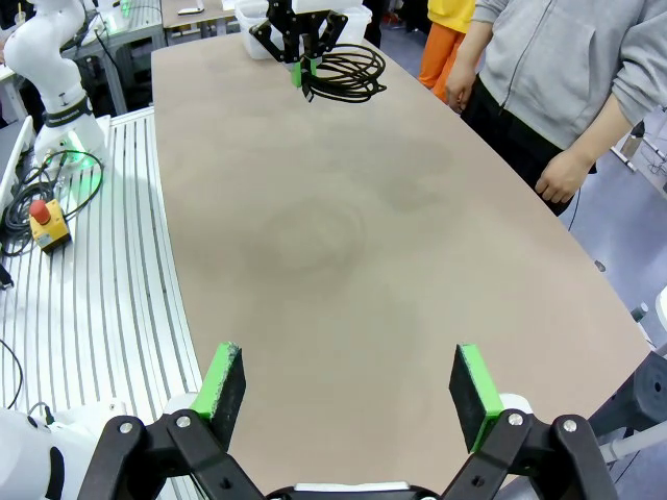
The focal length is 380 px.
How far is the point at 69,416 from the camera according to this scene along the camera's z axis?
43.6cm

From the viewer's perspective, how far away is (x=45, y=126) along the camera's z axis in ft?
2.261

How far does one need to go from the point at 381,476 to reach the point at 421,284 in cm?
24.1

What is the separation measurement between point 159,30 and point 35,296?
152.3 cm

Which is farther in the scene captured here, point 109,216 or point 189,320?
point 109,216

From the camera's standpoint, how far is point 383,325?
0.433 metres

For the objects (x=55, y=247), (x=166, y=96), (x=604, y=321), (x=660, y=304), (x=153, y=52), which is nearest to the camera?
(x=604, y=321)

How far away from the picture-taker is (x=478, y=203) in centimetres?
57.4

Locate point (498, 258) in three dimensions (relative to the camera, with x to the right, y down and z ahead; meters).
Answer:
(0.234, -0.002, 0.508)

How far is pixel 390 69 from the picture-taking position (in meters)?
0.848

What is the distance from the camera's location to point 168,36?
164.6 cm

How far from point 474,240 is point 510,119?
0.434m

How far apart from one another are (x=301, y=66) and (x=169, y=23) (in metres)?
1.516

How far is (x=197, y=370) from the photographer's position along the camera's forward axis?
523mm

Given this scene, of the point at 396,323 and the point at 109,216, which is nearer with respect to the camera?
the point at 396,323

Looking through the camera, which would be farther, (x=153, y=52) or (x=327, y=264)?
(x=153, y=52)

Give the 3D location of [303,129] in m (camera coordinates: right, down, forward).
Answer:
(-0.057, -0.235, 0.650)

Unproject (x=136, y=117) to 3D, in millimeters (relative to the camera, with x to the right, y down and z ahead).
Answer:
(-566, -405, 911)

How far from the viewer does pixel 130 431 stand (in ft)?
0.268

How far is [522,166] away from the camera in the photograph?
796 mm

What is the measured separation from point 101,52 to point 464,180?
178.1 centimetres

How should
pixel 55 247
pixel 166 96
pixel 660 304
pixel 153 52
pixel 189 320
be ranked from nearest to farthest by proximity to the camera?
pixel 189 320, pixel 660 304, pixel 55 247, pixel 166 96, pixel 153 52

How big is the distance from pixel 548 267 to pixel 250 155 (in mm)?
505
